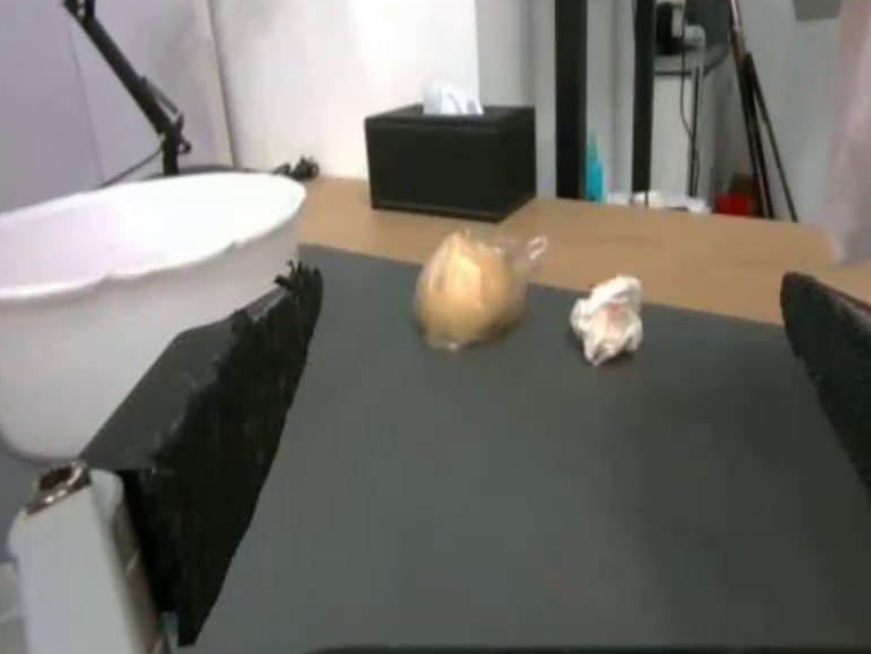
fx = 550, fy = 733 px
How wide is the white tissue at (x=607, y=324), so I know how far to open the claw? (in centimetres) 5.2 centimetres
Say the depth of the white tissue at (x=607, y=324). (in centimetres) 40.6 centimetres
